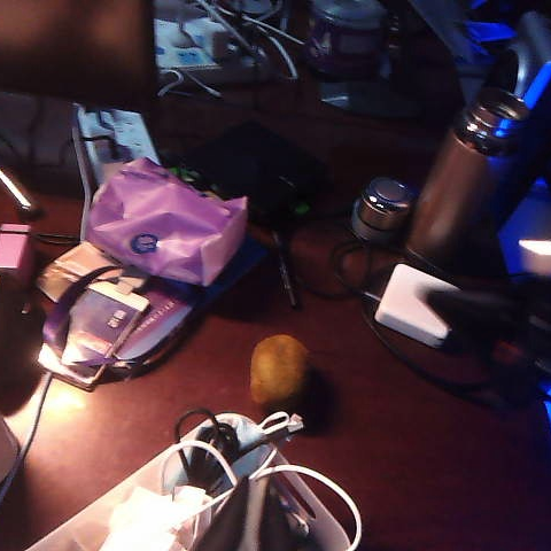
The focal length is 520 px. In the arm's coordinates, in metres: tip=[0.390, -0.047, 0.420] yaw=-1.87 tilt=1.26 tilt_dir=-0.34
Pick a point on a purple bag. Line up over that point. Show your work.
Purple bag: at (168, 230)
Going straight down, the gripper lands: below the image
Gap right in the image: about -0.098 m
Gap up in the image: about 0.347 m
Image right, in the arm's axes = (cos(yaw), sin(yaw)) = (cos(-1.87), sin(-1.87)) = (-0.295, -0.956)
Image up, in the arm's axes = (-sin(yaw), cos(yaw)) = (0.956, -0.295)
Move = gap right * image right + gap up * image up = -0.098 * (-0.295, -0.956) + 0.347 * (0.956, -0.295) = (0.361, -0.009) m
New position = tip + move = (0.390, -0.047) + (0.361, -0.009) = (0.751, -0.056) m
Distance to move = sqrt(0.361^2 + (-0.009)^2) = 0.361 m
Lined up before moving (within 0.02 m)? 0.361 >= 0.02, so no
